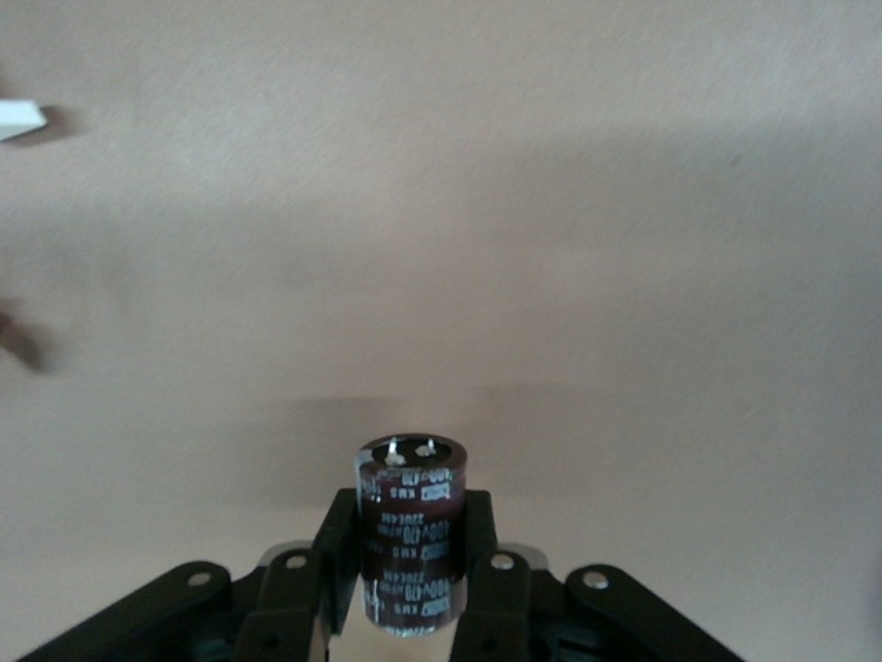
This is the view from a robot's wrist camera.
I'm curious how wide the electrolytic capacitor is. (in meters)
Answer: 0.026 m
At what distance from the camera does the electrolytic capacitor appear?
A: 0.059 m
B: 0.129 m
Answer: B
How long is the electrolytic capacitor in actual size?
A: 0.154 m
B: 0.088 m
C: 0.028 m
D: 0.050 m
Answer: D
